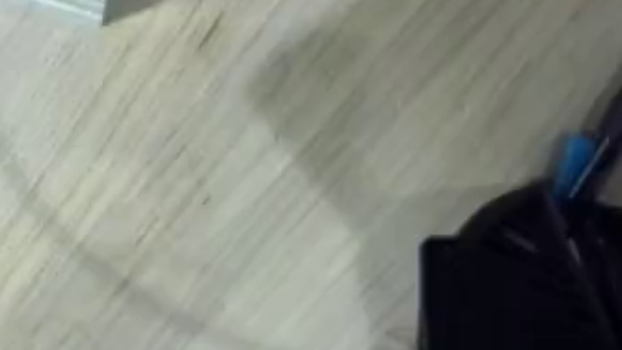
From where the picture was taken, the spot at pixel column 377, row 10 is about 188 mm away.
The spot at pixel column 136, row 41 sits 199 mm from the camera.
For the spot at pixel column 507, row 64 versus the spot at pixel column 108, row 269, the deeper object is the spot at pixel column 108, row 269.
